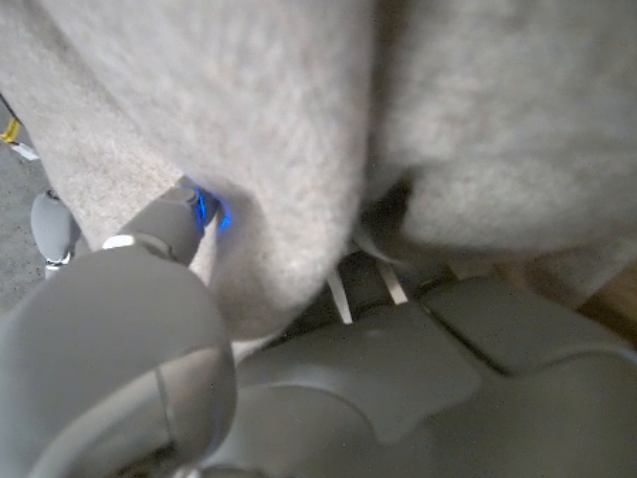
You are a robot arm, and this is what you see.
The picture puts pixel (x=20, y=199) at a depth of 57.1 centimeters.
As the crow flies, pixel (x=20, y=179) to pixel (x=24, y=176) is 1.0 centimeters.
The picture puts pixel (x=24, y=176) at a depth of 56.2 centimeters.
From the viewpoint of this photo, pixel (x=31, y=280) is 64.0 centimeters away.
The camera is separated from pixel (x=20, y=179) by 56.0 centimeters.
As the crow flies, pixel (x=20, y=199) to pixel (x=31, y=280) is 18.2 centimeters.
